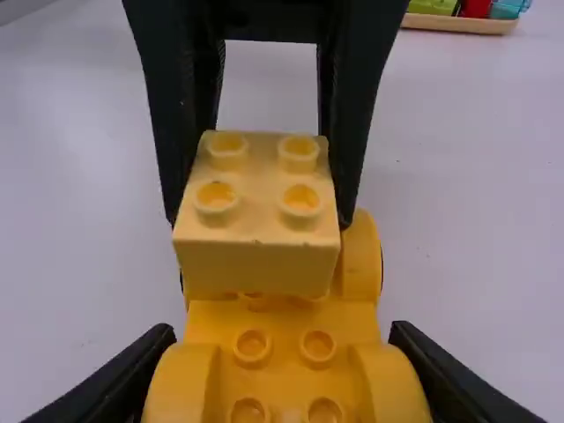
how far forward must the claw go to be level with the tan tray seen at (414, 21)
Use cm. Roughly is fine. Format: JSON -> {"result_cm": 33}
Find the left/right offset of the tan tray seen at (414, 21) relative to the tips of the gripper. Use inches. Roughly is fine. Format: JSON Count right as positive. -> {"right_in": 5}
